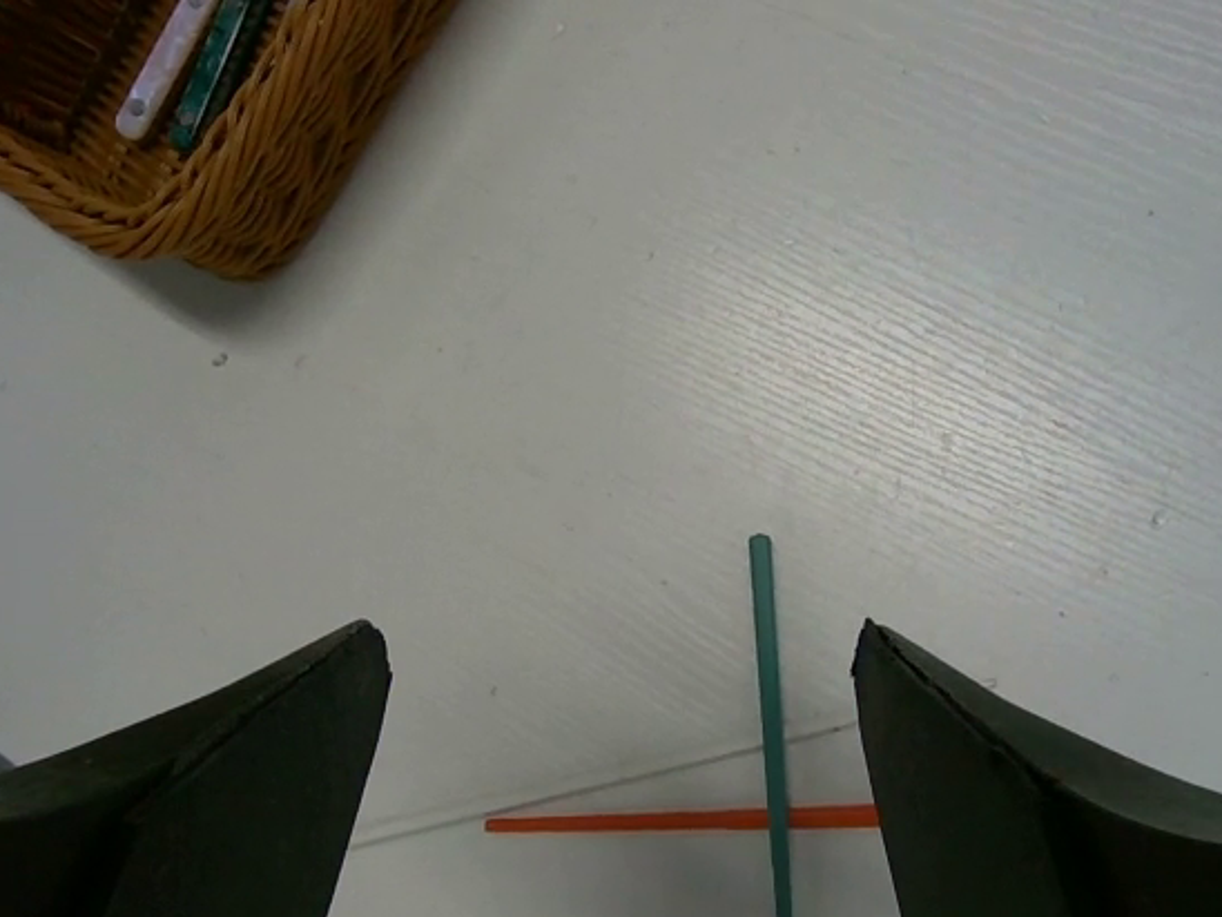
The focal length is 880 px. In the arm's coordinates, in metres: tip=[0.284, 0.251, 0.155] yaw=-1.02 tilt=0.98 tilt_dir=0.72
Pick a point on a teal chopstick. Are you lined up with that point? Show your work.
Teal chopstick: at (761, 552)
Spot straight below the gripper: (742, 631)
Error right in the picture: about 0.006 m
Error up in the picture: about 0.025 m
Picture right, in the arm's axes = (cos(yaw), sin(yaw)) = (cos(-1.02), sin(-1.02)) = (0.523, -0.852)
Picture up, in the arm's axes = (-sin(yaw), cos(yaw)) = (0.852, 0.523)
Move = error right * picture right + error up * picture up = 0.006 * (0.523, -0.852) + 0.025 * (0.852, 0.523) = (0.024, 0.008) m
Goal = tip + move = (0.284, 0.251) + (0.024, 0.008) = (0.308, 0.259) m
Length of the move = sqrt(0.024^2 + 0.008^2) = 0.025 m
Lined up (within 0.02 m)? 0.025 >= 0.02, so no
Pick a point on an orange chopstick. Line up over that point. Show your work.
Orange chopstick: at (850, 815)
Spot straight below the gripper: (742, 631)
Error right in the picture: about 0.034 m
Error up in the picture: about -0.057 m
Picture right, in the arm's axes = (cos(yaw), sin(yaw)) = (cos(-1.02), sin(-1.02)) = (0.523, -0.852)
Picture up, in the arm's axes = (-sin(yaw), cos(yaw)) = (0.852, 0.523)
Move = error right * picture right + error up * picture up = 0.034 * (0.523, -0.852) + (-0.057) * (0.852, 0.523) = (-0.031, -0.059) m
Goal = tip + move = (0.284, 0.251) + (-0.031, -0.059) = (0.253, 0.192) m
Length of the move = sqrt((-0.031)^2 + (-0.059)^2) = 0.067 m
Already lined up (within 0.02 m)? 0.067 >= 0.02, so no
